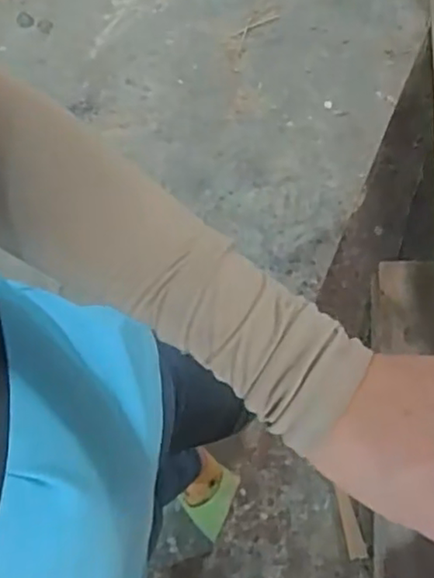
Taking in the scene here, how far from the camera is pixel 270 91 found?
4.584ft

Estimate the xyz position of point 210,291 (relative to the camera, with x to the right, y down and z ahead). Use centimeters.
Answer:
(-0.2, 0.0, 27.1)

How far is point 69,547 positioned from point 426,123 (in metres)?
0.363

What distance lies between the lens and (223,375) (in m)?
0.278

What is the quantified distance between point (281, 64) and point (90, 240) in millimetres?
1265

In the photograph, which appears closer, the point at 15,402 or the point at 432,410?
the point at 432,410

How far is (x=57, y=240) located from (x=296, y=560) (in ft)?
0.869

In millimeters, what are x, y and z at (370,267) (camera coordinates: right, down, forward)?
(113, -17, 441)

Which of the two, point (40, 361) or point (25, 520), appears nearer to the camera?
point (25, 520)

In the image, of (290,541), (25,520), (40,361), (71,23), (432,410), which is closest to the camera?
(432,410)

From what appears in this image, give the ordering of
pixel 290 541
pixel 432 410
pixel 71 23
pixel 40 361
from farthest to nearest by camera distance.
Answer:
1. pixel 71 23
2. pixel 290 541
3. pixel 40 361
4. pixel 432 410

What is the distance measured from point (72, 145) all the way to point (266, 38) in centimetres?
129.2

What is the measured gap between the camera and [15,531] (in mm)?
299

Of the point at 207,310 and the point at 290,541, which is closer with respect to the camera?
the point at 207,310

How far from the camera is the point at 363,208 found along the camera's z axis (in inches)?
17.90

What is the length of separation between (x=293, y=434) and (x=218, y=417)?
454 mm

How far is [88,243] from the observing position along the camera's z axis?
0.901 feet

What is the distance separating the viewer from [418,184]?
1.477 feet

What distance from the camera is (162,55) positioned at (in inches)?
57.22

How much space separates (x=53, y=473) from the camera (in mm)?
312

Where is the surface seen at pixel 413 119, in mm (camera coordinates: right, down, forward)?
(154, -134, 458)

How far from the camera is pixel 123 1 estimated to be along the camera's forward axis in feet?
4.966

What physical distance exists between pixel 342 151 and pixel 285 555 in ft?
3.475
